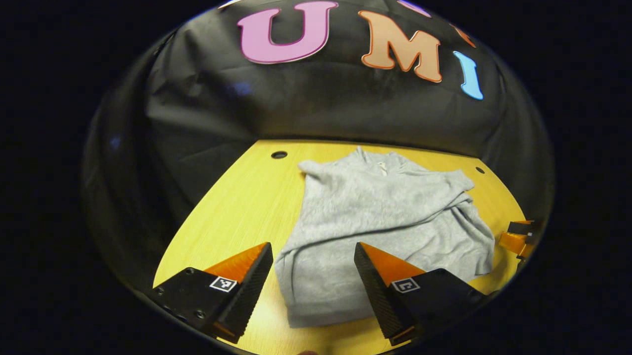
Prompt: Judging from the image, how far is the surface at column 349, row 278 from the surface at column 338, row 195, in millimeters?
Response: My estimate is 140 mm.

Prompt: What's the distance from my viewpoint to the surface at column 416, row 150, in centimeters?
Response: Somewhere near 51.9 cm.

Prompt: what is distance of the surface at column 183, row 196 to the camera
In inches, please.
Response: Approximately 21.5 in.

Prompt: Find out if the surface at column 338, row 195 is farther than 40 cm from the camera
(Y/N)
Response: N

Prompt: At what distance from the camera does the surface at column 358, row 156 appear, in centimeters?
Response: Depth: 43.3 cm.

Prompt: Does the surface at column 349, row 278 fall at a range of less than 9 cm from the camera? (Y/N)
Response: N

